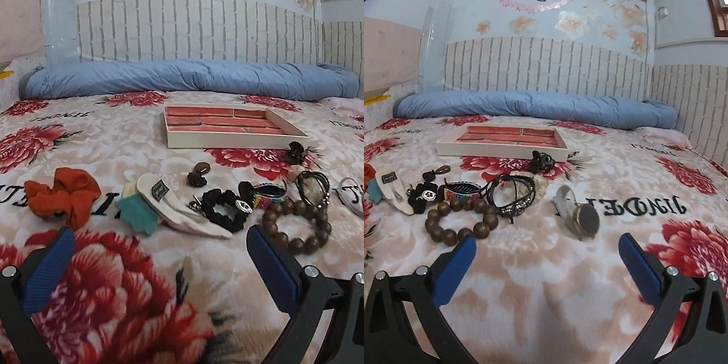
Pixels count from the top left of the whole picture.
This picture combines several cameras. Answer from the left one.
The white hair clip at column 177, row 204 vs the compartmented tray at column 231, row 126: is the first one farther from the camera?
Nope.
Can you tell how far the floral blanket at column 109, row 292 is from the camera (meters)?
0.153m.
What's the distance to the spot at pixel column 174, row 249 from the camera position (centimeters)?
That's 20.4cm.
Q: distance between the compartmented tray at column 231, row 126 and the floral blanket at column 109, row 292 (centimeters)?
The distance is about 47.4cm.
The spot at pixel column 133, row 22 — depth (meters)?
About 1.029m from the camera.
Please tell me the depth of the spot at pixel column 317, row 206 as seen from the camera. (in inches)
10.0in from the camera.
